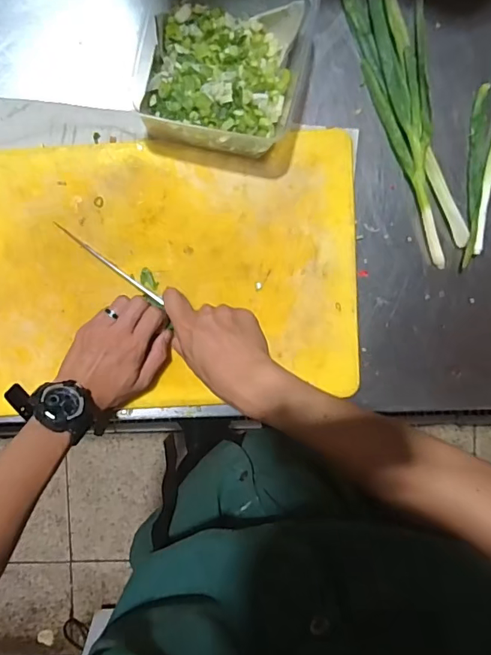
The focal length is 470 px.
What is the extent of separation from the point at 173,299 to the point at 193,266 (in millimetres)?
64

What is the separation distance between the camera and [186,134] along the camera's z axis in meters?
0.489

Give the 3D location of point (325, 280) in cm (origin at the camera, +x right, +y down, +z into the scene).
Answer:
(8.6, -5.2, 54.6)

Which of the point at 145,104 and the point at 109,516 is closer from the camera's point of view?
the point at 145,104

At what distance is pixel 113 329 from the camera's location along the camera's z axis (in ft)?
1.532

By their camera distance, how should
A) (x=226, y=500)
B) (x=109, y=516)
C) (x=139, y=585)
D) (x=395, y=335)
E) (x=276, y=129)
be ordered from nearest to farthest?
(x=139, y=585) < (x=226, y=500) < (x=276, y=129) < (x=395, y=335) < (x=109, y=516)

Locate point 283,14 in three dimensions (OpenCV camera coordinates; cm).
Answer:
(3.5, -31.9, 49.7)

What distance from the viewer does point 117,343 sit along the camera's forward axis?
466mm

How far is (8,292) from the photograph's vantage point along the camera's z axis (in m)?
0.506

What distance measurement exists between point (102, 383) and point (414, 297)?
0.361m

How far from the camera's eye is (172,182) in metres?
0.517

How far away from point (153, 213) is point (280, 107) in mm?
169

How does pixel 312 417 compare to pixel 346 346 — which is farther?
pixel 346 346

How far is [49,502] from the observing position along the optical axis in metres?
1.302

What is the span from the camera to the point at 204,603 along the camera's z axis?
31.3cm

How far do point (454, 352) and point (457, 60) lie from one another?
32.0 centimetres

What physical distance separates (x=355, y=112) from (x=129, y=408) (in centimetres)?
41.7

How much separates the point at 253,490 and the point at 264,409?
0.290ft

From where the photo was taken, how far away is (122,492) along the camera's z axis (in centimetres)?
131.8

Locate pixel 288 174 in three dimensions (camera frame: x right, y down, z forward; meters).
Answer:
(0.044, -0.168, 0.535)

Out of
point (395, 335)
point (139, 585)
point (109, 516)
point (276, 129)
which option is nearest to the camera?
point (139, 585)

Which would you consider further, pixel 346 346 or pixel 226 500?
pixel 346 346

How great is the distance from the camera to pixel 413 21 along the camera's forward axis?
546mm
